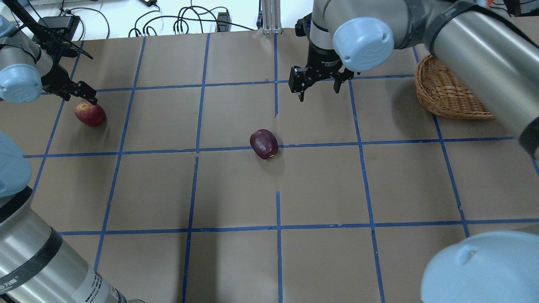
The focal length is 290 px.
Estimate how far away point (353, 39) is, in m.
0.40
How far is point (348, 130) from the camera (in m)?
0.90
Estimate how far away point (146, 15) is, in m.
1.25
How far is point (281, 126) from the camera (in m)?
0.91
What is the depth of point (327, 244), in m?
0.76
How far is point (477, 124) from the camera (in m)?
0.87
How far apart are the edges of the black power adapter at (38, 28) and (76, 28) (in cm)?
13.8
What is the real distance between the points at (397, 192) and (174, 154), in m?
0.65
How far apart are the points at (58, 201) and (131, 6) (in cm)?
89.6
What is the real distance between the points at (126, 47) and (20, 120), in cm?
42.8
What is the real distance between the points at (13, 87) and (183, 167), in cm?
42.1
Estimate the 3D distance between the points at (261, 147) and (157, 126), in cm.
36.4
